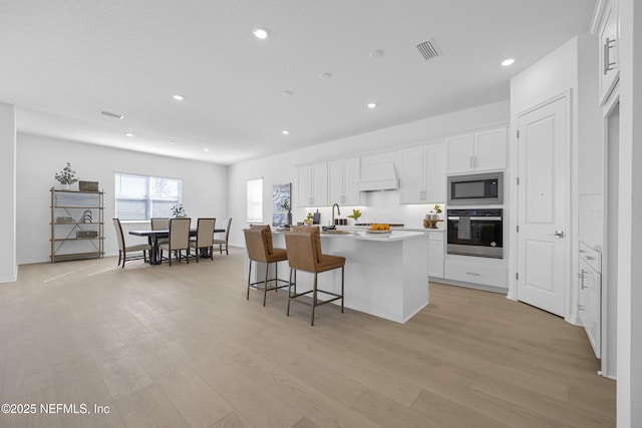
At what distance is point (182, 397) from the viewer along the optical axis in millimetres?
1569

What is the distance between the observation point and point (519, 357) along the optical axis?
2045mm

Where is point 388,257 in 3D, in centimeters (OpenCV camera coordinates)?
(70, 45, 276)

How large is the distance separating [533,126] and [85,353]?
5.00 meters

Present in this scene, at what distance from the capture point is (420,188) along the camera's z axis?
4.74m

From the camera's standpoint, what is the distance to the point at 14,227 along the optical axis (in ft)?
14.2

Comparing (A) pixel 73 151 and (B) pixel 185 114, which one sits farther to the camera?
(A) pixel 73 151

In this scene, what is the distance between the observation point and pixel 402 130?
5.37 m

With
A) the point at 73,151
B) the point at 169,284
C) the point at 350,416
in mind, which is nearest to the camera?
the point at 350,416

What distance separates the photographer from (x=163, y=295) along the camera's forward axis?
141 inches

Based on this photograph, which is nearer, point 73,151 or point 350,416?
point 350,416

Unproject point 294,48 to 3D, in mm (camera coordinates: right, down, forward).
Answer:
(-284, -1767, 2844)

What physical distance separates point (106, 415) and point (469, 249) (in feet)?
14.2

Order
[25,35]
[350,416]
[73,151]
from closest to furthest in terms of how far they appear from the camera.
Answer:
1. [350,416]
2. [25,35]
3. [73,151]

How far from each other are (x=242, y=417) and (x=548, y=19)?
156 inches

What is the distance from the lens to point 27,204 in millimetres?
5961

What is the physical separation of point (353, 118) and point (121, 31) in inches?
138

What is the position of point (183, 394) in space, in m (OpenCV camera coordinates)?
(-0.83, 1.08, 1.60)

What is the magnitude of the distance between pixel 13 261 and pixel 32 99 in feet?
8.39

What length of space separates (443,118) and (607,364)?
409 centimetres

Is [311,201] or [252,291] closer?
[252,291]

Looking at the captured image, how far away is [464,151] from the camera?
413cm

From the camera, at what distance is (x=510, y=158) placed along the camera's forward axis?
11.8 ft
